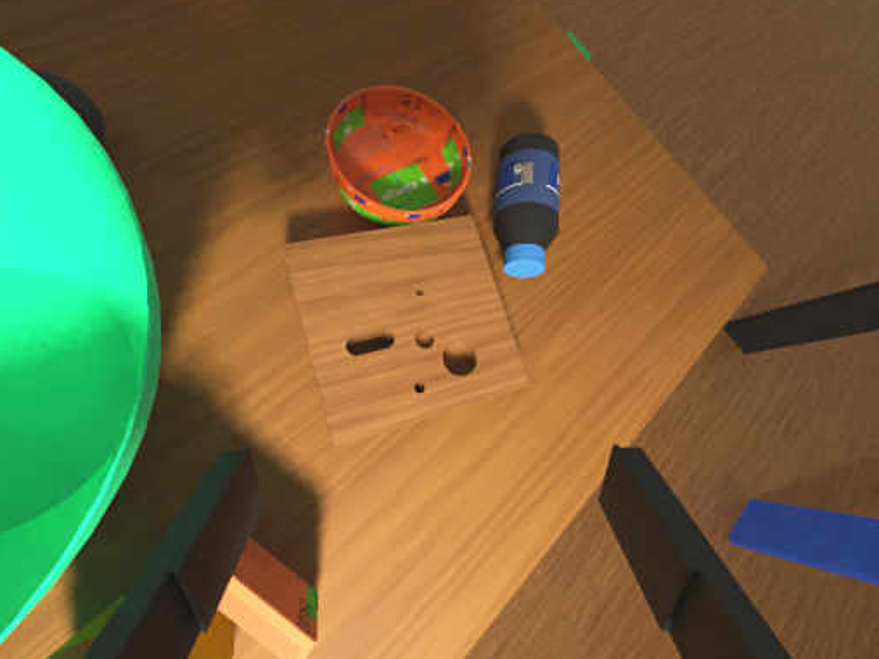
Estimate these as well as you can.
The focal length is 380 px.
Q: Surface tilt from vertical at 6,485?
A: 90 deg
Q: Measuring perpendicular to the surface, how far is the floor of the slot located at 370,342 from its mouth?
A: 2.2 cm
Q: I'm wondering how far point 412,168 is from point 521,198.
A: 9.2 cm
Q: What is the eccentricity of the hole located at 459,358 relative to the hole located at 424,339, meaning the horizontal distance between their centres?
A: 2.7 cm
